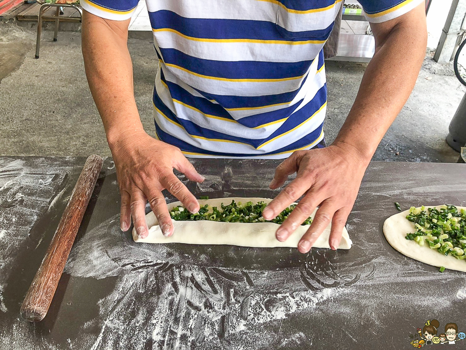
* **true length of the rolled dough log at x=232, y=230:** 13 inches.
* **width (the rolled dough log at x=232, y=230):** 3 inches.
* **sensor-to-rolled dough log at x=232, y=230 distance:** 29 inches.
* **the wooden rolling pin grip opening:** 1 inch.
